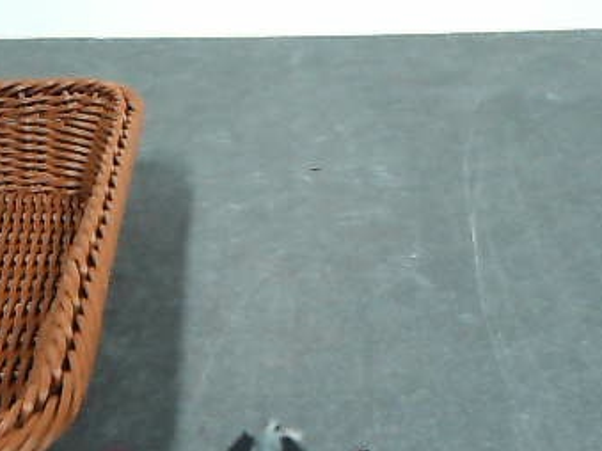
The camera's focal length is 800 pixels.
Tell me how far into the scene the basket at (x=75, y=338) sits, measured from the camera. Tell me briefly.
It's roughly 24.8 centimeters from the lens.
What distance is the point at (x=281, y=169) from the camera at? Tell me briefly.
Its depth is about 48.8 centimeters.
Please give distance of the point at (x=265, y=82) from the basket at (x=75, y=338). Tell me briefly.
I'd say 39.8 centimeters.
